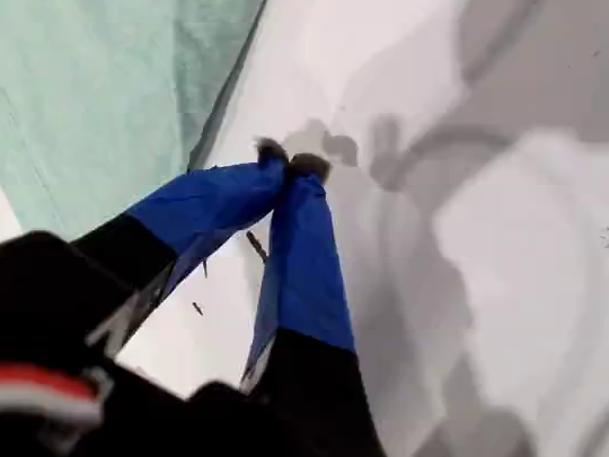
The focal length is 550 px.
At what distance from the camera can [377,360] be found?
179 mm

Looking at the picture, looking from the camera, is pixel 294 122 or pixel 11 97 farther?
pixel 11 97

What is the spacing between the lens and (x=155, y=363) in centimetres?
24.2

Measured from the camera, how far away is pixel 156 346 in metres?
0.239

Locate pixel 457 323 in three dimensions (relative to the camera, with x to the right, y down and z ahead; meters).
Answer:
(0.043, 0.027, 0.161)

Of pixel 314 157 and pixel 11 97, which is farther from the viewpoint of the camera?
pixel 11 97

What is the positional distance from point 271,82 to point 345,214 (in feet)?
0.156

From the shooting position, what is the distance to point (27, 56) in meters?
0.236

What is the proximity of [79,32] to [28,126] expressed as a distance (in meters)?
0.067

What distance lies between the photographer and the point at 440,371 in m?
0.167

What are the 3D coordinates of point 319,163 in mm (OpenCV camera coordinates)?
(5, -20, 169)

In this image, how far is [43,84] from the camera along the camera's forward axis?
9.28 inches

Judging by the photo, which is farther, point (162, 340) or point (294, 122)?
point (162, 340)

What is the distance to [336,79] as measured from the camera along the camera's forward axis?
0.519 feet

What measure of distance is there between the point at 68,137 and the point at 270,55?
0.115 m

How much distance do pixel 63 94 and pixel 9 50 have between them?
39 mm

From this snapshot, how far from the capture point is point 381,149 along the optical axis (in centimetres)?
15.7

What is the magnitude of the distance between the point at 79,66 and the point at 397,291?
0.152 m

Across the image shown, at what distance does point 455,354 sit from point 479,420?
0.020 meters

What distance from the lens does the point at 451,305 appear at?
16.0 cm

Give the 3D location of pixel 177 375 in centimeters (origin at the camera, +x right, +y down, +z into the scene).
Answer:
(-5.4, 6.2, 23.4)
